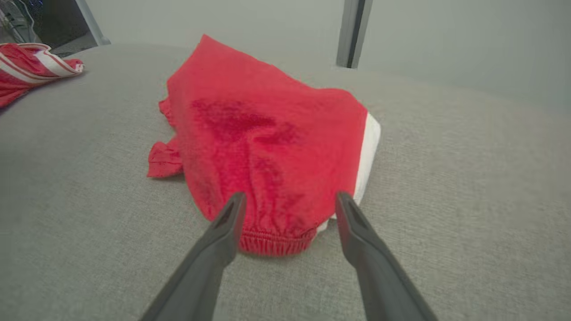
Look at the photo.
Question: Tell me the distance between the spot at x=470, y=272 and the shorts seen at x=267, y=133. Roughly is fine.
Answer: The distance of the spot at x=470, y=272 from the shorts seen at x=267, y=133 is about 17 cm.

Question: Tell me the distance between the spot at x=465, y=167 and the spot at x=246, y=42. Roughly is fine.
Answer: The distance of the spot at x=465, y=167 from the spot at x=246, y=42 is about 74 cm.

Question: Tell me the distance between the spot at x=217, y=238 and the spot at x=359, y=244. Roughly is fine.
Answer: The distance of the spot at x=217, y=238 from the spot at x=359, y=244 is about 5 cm.

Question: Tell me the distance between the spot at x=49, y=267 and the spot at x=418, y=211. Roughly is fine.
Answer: The distance of the spot at x=49, y=267 from the spot at x=418, y=211 is about 29 cm.

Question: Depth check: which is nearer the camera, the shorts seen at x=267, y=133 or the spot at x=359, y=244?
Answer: Comparing how far the shorts seen at x=267, y=133 and the spot at x=359, y=244 are from the camera, the nearer is the spot at x=359, y=244.

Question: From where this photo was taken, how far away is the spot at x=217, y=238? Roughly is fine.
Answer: The range from the camera to the spot at x=217, y=238 is 8 cm.

